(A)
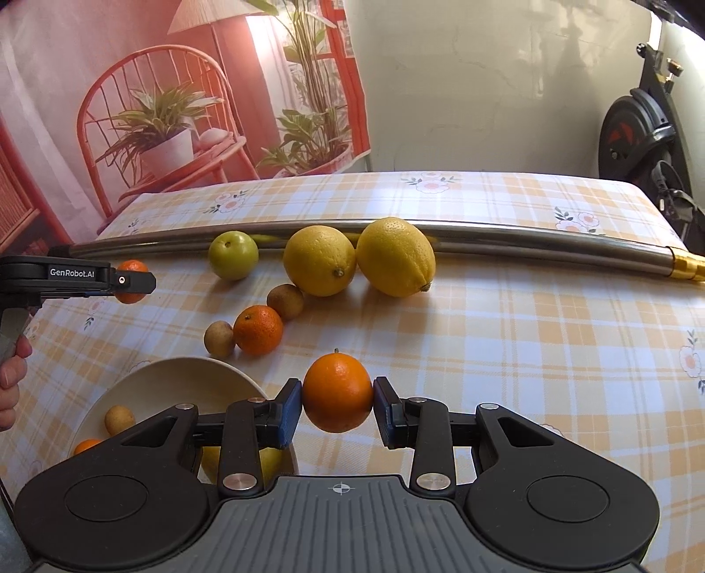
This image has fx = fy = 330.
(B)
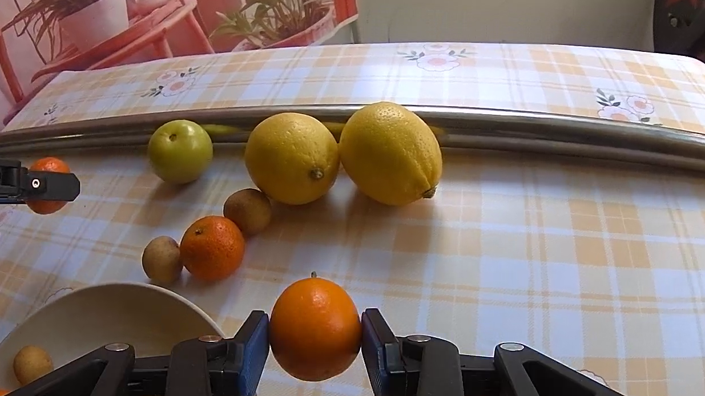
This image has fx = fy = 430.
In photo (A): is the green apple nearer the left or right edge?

left

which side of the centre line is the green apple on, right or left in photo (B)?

left

